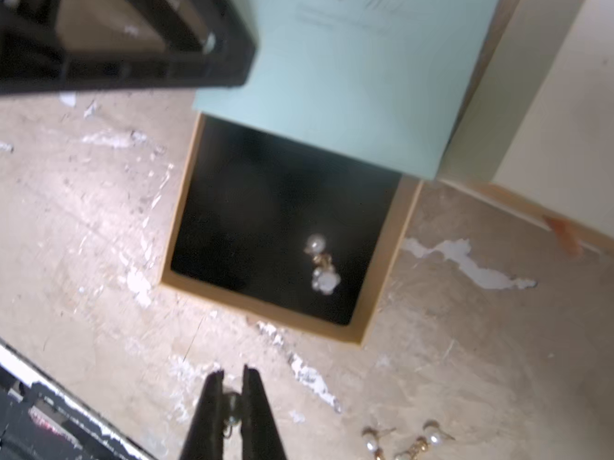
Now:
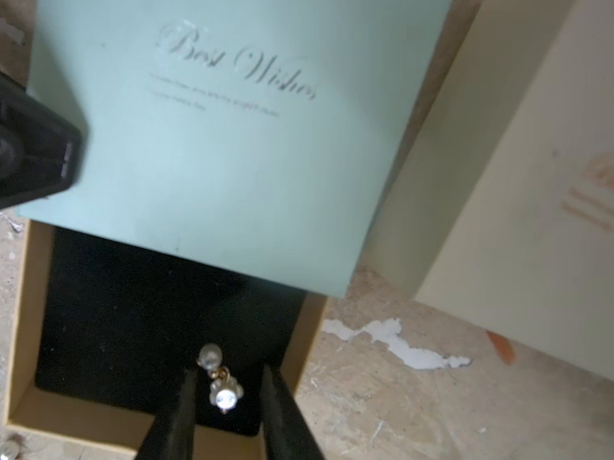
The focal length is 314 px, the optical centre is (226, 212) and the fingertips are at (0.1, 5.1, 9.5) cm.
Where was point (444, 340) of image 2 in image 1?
[511, 261]
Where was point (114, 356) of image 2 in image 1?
[235, 246]
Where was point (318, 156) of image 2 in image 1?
[415, 64]
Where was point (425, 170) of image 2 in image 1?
[493, 95]
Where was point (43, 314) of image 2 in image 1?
[185, 207]
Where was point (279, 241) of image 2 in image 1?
[383, 130]
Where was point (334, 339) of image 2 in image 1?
[410, 256]
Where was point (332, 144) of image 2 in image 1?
[426, 55]
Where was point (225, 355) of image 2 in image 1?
[327, 244]
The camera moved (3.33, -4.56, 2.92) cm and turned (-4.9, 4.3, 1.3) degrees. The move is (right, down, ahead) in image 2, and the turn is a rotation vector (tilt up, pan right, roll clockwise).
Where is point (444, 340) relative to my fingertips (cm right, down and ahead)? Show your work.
In image 1: (511, 261)
Lens distortion: small
With the camera's turn undone = (511, 261) rotated by (4.9, -4.3, -1.3) degrees = (469, 226)
Parallax in y = 226 - 340 = -114 px
Pixels from centre = 226 - 212 = 14 px
Depth = (focal length * move down - pixels from centre * move ahead) / parallax = (314 * (-4.56) - 14 * 2.92) / (-114) = (-1431.84 - 40.88) / (-114) = -1472.72 / (-114) = 12.9 cm
Right of the camera ≈ 9.0 cm
Down from the camera ≈ 4.9 cm
From the fingertips = (right, down, depth) - fingertips = (9.0, 4.9, 12.9) - (0.1, 5.1, 9.5) = (8.9, -0.2, 3.4) cm
If I closed now, would that point be between the fingertips? no
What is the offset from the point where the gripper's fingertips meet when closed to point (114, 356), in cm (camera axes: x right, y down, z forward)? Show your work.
In image 1: (235, 246)
Lens distortion: small
With the camera's turn undone = (235, 246) rotated by (4.9, -4.3, -1.3) degrees = (212, 219)
Parallax in y = 219 - 356 = -137 px
Pixels from centre = 219 - 212 = 7 px
Depth = (focal length * move down - pixels from centre * move ahead) / parallax = (314 * (-4.56) - 7 * 2.92) / (-137) = (-1431.84 - 20.44) / (-137) = -1452.28 / (-137) = 10.6 cm
Right of the camera ≈ -3.8 cm
Down from the camera ≈ 4.5 cm
From the fingertips = (right, down, depth) - fingertips = (-3.8, 4.5, 10.6) - (0.1, 5.1, 9.5) = (-3.9, -0.6, 1.1) cm
If I closed now, would that point be between the fingertips? maybe
